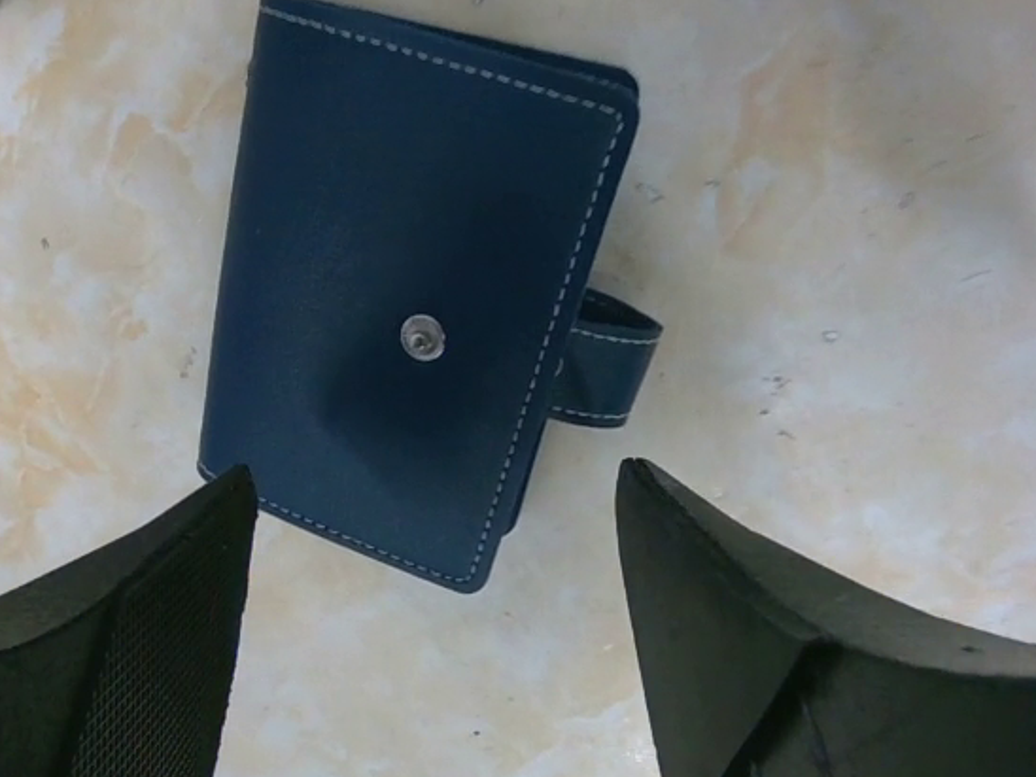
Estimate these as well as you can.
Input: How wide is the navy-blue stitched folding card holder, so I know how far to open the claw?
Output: 8.6 centimetres
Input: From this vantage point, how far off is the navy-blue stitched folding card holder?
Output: 15.4 centimetres
